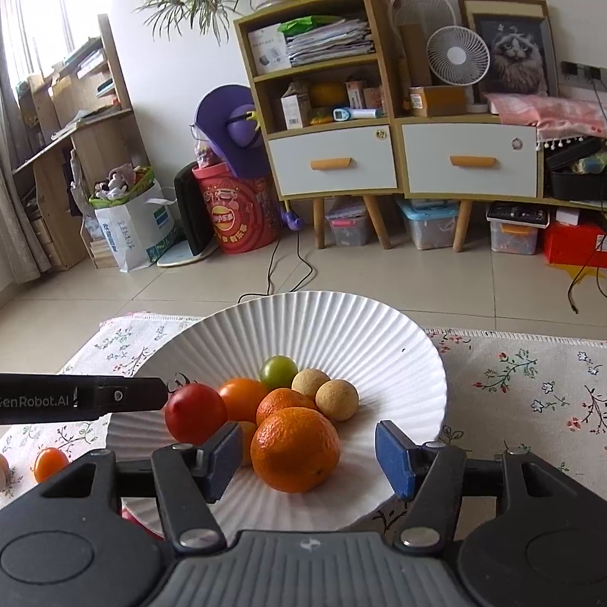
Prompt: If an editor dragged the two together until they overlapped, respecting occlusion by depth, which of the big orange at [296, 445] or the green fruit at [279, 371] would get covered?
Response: The green fruit

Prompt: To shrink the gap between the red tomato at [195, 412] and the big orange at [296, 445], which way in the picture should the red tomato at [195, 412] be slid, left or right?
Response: Right

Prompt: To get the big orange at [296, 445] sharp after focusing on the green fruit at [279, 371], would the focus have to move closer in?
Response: Yes

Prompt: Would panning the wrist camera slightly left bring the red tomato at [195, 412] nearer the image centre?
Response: Yes

